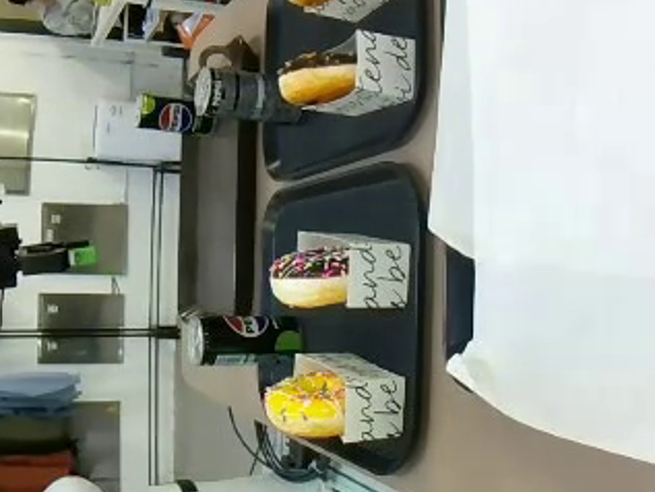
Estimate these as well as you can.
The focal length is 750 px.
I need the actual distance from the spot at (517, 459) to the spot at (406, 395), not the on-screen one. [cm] 13.1
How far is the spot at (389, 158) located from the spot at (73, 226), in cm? 389.9
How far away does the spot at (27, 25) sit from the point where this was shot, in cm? 428.5
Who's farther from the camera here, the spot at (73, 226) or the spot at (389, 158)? spot at (73, 226)
